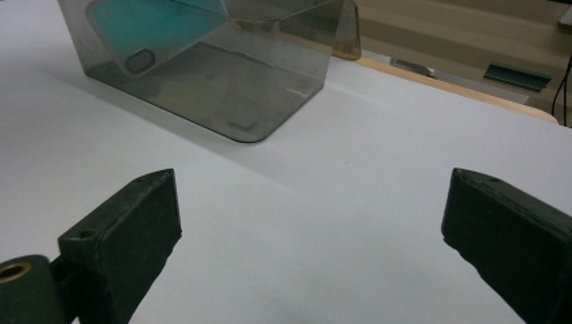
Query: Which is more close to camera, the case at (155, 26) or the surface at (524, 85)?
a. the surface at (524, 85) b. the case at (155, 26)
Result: b.
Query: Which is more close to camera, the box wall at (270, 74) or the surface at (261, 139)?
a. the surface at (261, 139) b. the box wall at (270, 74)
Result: b.
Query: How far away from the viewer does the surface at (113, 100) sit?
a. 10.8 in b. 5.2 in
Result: a.
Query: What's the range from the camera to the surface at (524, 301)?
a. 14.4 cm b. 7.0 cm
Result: b.
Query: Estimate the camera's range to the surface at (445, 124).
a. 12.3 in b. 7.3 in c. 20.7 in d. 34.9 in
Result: a.
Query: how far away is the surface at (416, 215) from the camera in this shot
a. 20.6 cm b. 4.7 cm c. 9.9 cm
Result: a.
